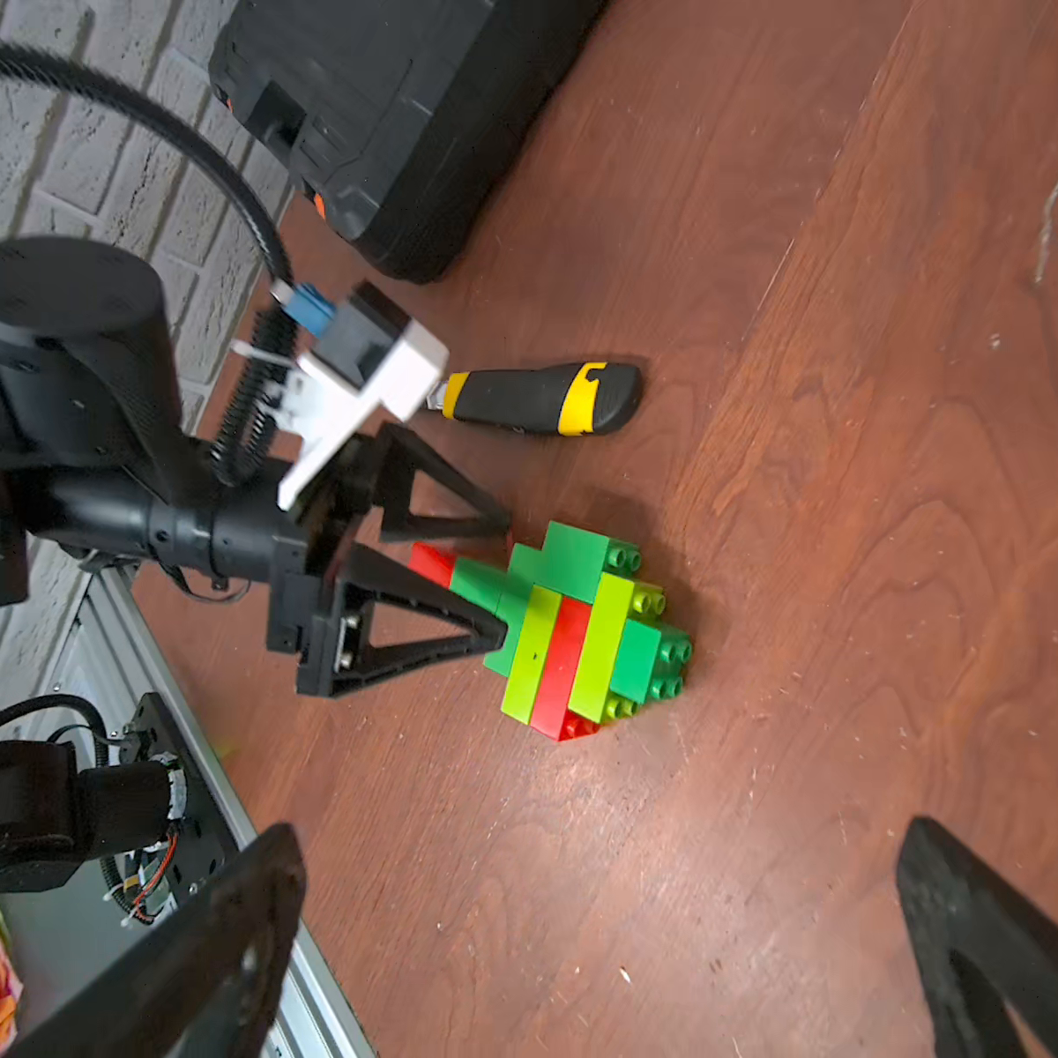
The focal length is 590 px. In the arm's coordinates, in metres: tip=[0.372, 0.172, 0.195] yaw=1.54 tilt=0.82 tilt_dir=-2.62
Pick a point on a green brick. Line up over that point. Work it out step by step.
Green brick: at (541, 604)
Going straight down, the gripper lands at: (819, 732)
Offset right in the picture ≈ -0.127 m
Offset up in the picture ≈ 0.052 m
Picture right, in the arm's axes = (cos(yaw), sin(yaw)) = (cos(1.54), sin(1.54)) = (0.031, 1.000)
Picture up, in the arm's axes = (-sin(yaw), cos(yaw)) = (-1.000, 0.031)
Move = offset right × picture right + offset up × picture up = -0.127 × (0.031, 1.000) + 0.052 × (-1.000, 0.031) = (-0.056, -0.125) m
Target = tip + move = (0.372, 0.172) + (-0.056, -0.125) = (0.316, 0.047) m
Length of the move = √((-0.056)² + (-0.125)²) = 0.137 m
Already lined up (within 0.02 m)? 0.137 ≥ 0.02, so no
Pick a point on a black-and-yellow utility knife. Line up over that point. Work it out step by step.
Black-and-yellow utility knife: at (571, 398)
Going straight down, the gripper lands at: (819, 732)
Offset right in the picture ≈ -0.119 m
Offset up in the picture ≈ 0.158 m
Picture right, in the arm's axes = (cos(yaw), sin(yaw)) = (cos(1.54), sin(1.54)) = (0.031, 1.000)
Picture up, in the arm's axes = (-sin(yaw), cos(yaw)) = (-1.000, 0.031)
Move = offset right × picture right + offset up × picture up = -0.119 × (0.031, 1.000) + 0.158 × (-1.000, 0.031) = (-0.162, -0.114) m
Target = tip + move = (0.372, 0.172) + (-0.162, -0.114) = (0.210, 0.058) m
Length of the move = √((-0.162)² + (-0.114)²) = 0.198 m
Already lined up (within 0.02 m)? 0.198 ≥ 0.02, so no
